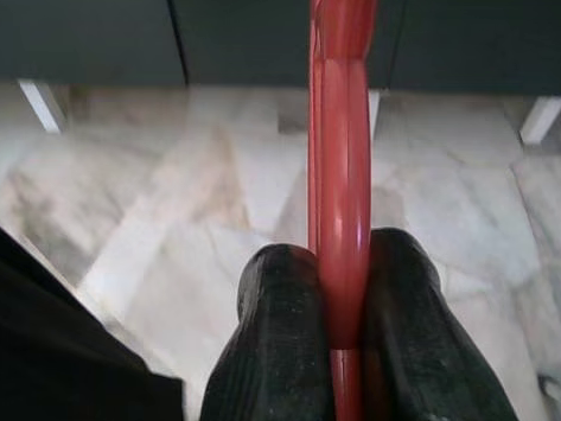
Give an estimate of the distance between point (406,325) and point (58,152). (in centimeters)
114.0 cm

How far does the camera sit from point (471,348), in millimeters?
63 mm

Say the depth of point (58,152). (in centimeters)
107.7 cm

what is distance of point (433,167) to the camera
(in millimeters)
1021 mm

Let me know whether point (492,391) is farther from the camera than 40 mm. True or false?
True

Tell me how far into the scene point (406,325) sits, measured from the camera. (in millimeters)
65 mm

